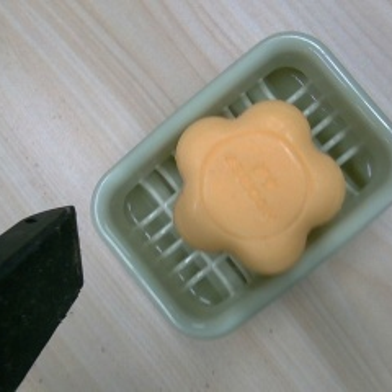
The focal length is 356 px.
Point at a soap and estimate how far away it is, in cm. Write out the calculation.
Position in the image: (257, 193)
Endpoints: (196, 249), (305, 117)
Size in pixels = √((305 - 196)² + (249 - 117)²) = 171 px
Actual size ≈ 6.3 cm
Depth = focal length × actual size / size in pixels = 356 × 6.3 / 171 = 13.1 cm
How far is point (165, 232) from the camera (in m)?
0.163
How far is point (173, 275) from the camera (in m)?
0.160
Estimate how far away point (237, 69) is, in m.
0.149
